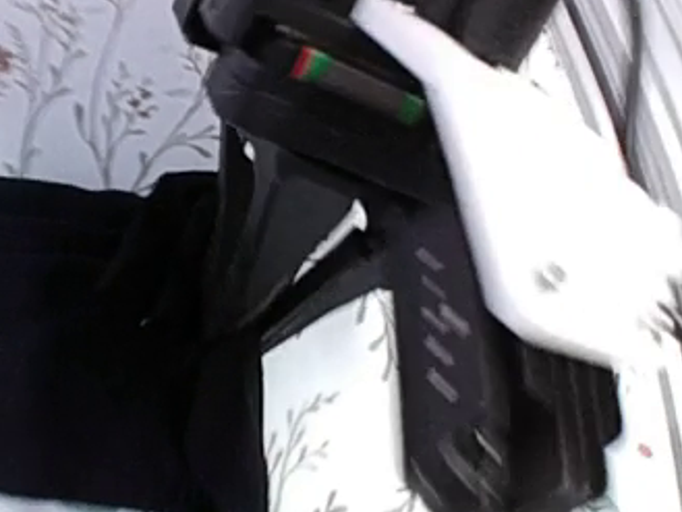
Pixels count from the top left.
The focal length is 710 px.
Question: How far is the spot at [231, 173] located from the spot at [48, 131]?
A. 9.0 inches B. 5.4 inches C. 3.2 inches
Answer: C

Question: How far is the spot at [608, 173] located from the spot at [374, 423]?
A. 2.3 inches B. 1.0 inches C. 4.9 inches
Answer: C

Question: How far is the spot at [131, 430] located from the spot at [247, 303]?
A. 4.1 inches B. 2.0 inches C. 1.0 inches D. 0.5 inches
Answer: B

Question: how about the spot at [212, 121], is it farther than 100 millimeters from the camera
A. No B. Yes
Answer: B

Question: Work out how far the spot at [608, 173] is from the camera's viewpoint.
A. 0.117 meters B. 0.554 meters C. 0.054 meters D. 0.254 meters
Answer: A

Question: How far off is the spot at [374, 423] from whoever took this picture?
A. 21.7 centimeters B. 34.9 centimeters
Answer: A

